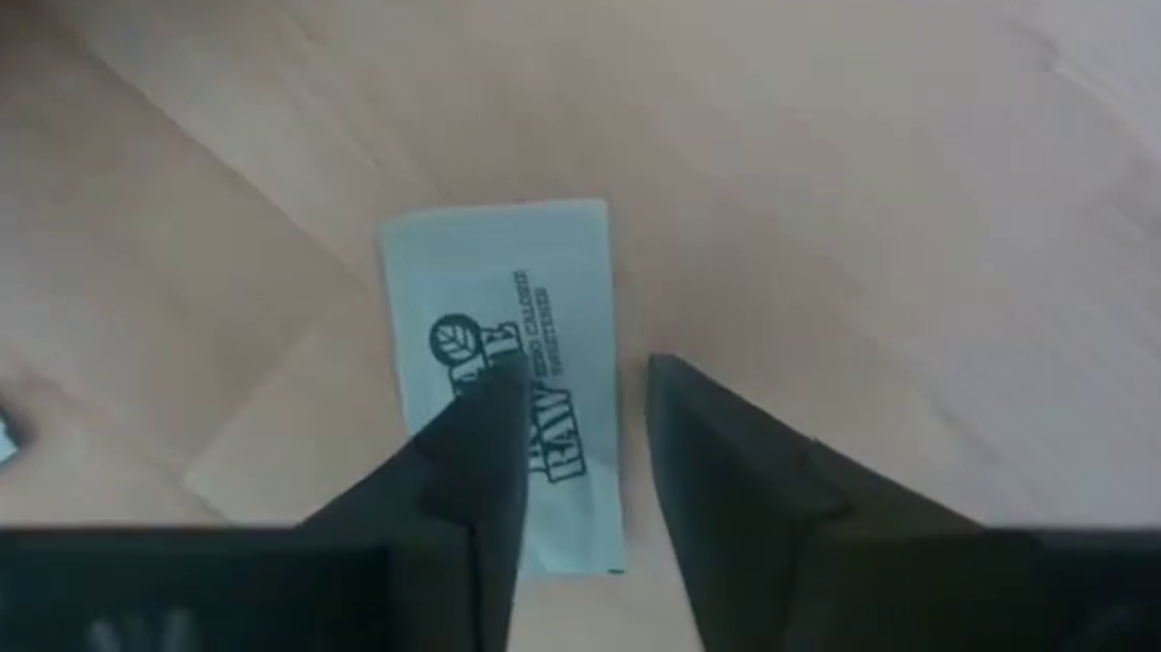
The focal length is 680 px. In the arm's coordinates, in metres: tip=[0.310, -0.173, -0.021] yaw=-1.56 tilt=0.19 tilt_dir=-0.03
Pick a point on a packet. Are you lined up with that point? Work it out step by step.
Packet: at (555, 321)
Where the gripper would land: (576, 393)
Offset right in the image ~ -0.004 m
Offset up in the image ~ 0.014 m
Image right, in the arm's axes = (cos(yaw), sin(yaw)) = (cos(-1.56), sin(-1.56)) = (0.011, -1.000)
Image up, in the arm's axes = (-sin(yaw), cos(yaw)) = (1.000, 0.011)
Move = offset right * image right + offset up * image up = -0.004 * (0.011, -1.000) + 0.014 * (1.000, 0.011) = (0.014, 0.004) m
Goal = tip + move = (0.310, -0.173) + (0.014, 0.004) = (0.324, -0.169) m
Distance to move = sqrt(0.014**2 + 0.004**2) = 0.015 m
Lined up (within 0.02 m)? 0.015 < 0.02, so yes
